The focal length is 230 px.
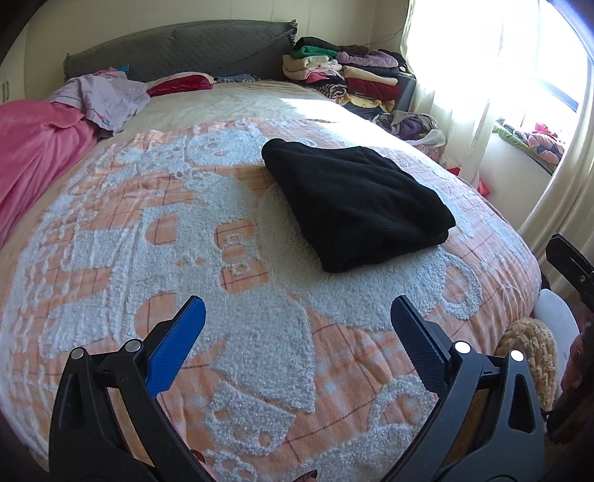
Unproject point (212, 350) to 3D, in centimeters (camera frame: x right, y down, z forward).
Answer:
(-6.7, 9.1, 15.8)

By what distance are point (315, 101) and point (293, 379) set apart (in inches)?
44.68

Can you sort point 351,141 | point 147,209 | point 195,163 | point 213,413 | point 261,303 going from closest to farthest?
point 213,413 → point 261,303 → point 147,209 → point 195,163 → point 351,141

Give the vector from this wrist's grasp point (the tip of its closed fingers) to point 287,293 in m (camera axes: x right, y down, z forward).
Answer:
(-0.008, 0.018, 0.077)

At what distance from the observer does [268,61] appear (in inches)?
61.54

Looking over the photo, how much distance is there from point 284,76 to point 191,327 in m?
2.154

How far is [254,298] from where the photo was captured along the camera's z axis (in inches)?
7.86

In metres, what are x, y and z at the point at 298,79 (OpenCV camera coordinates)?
(0.018, -1.235, 1.499)

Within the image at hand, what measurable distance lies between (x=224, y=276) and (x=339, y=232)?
120 mm

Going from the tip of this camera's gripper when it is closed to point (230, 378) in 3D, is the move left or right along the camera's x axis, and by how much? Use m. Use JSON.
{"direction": "left", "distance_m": 0.050}

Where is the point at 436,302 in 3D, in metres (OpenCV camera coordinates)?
(0.161, 0.076, 0.220)

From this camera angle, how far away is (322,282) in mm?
221

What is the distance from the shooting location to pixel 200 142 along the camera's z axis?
0.458 m

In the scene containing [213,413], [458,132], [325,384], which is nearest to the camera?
[213,413]

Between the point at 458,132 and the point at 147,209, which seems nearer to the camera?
the point at 147,209

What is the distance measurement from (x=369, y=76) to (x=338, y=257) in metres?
1.843

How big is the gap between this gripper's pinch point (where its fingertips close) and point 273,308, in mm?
73

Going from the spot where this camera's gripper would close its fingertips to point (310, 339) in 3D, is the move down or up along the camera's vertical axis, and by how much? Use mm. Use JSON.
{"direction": "down", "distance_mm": 51}

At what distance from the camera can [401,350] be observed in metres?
0.177

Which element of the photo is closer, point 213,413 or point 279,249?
point 213,413

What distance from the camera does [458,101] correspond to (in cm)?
114.6

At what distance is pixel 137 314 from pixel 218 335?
0.084 m

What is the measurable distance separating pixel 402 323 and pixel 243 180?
1.037ft

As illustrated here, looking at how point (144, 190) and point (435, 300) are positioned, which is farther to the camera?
point (144, 190)

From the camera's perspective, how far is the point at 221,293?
0.656 ft

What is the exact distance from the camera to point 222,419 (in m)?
0.120

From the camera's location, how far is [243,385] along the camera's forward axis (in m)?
0.142
